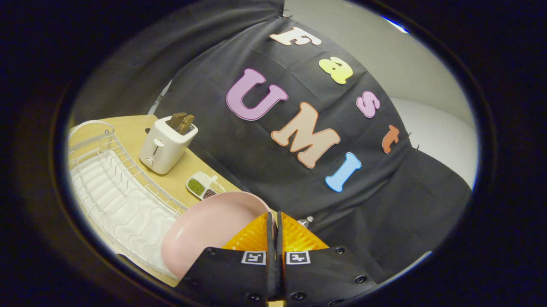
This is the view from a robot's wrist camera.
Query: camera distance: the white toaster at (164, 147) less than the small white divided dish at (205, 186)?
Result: Yes
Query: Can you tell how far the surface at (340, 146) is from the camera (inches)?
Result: 31.7 in
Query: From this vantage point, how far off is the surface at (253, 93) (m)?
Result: 0.681 m
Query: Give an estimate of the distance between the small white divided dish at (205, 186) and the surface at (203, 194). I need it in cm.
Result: 5.7 cm
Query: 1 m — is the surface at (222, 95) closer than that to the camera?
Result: Yes
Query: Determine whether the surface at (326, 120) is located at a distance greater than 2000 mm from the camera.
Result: No
